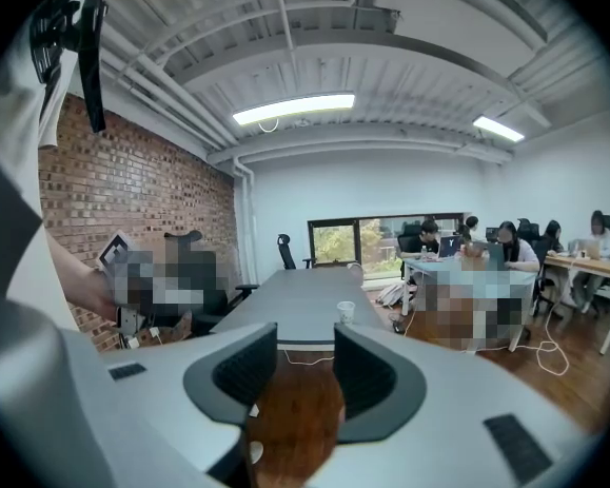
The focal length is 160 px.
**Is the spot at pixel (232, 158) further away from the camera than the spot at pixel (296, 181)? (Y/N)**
N.

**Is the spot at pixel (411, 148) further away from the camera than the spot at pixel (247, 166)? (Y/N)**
N.

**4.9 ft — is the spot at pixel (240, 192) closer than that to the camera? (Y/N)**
N.

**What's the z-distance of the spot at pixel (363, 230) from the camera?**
Around 9.5 ft.

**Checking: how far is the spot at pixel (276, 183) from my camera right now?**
Around 9.0 ft.

